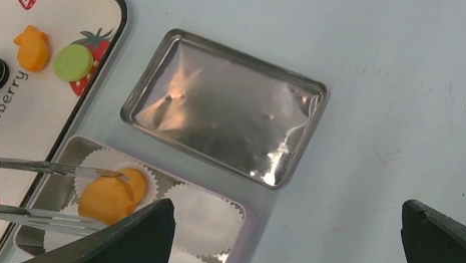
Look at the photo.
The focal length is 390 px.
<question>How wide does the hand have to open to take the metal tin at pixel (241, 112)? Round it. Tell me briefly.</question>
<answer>Around 12 cm across.</answer>
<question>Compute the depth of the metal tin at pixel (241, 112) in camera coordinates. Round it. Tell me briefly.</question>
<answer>Looks like 40 cm.</answer>
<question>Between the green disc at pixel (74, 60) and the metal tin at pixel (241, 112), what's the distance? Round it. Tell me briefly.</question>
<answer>Roughly 20 cm.</answer>
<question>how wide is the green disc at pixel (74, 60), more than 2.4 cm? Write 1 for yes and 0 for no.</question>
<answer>1</answer>
